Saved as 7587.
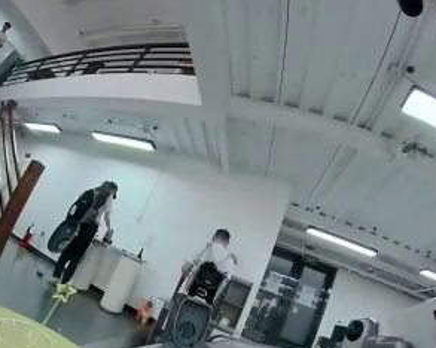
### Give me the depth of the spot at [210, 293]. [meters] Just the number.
1.87

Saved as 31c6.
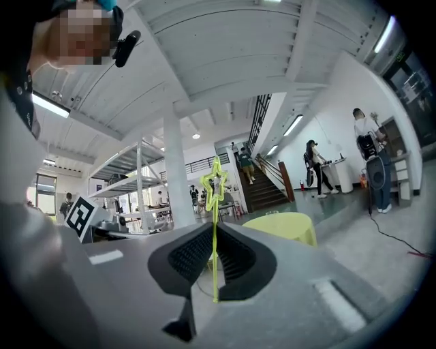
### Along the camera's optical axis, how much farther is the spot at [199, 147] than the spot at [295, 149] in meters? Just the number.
4.40

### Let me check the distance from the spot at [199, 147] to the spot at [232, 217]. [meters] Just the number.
6.30

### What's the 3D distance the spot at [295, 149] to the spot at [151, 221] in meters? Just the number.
5.10

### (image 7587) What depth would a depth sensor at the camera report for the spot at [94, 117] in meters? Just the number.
3.46

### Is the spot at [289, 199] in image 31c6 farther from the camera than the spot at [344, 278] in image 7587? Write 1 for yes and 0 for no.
0

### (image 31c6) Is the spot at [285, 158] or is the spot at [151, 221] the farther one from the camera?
spot at [285, 158]

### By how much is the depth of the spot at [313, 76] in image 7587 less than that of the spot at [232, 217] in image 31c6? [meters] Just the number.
0.98

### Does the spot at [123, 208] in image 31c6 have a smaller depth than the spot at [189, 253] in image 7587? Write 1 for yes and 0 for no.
0

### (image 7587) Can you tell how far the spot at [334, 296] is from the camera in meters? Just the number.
4.35

